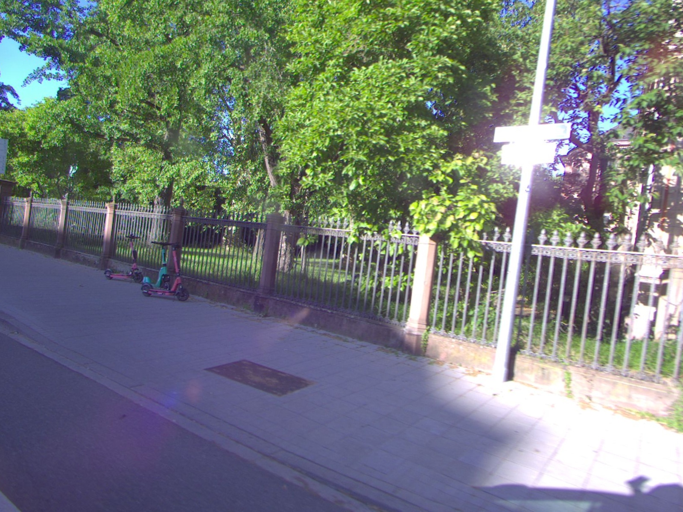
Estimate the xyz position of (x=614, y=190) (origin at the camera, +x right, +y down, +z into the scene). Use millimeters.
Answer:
(5217, -1198, 7774)

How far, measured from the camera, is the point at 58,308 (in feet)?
25.1

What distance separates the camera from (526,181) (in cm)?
556

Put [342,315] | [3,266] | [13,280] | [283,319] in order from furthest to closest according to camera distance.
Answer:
[3,266] > [13,280] > [283,319] > [342,315]

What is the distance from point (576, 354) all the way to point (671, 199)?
530 centimetres

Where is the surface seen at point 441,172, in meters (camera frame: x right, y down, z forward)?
(1.59, -1.27, 6.60)

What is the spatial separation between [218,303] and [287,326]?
2.61 metres

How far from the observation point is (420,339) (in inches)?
256

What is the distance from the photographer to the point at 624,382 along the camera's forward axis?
483 cm

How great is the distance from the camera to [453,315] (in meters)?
7.30

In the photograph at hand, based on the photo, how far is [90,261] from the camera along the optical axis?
14.2 metres

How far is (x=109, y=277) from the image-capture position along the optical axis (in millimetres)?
11570

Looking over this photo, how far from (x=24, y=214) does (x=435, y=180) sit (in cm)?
1928

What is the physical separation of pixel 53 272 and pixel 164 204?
6864mm

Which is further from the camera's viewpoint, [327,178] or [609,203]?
[609,203]

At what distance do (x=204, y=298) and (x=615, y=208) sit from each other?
30.3ft

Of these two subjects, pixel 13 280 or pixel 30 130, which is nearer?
pixel 13 280

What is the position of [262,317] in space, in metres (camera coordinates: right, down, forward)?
(-1.58, 1.18, 8.54)

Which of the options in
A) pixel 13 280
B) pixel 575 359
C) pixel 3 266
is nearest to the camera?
pixel 575 359

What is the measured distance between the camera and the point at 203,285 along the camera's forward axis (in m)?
10.3

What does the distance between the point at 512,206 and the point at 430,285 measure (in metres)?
5.66

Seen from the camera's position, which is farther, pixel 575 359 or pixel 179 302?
pixel 179 302

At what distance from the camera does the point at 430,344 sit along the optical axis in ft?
21.2
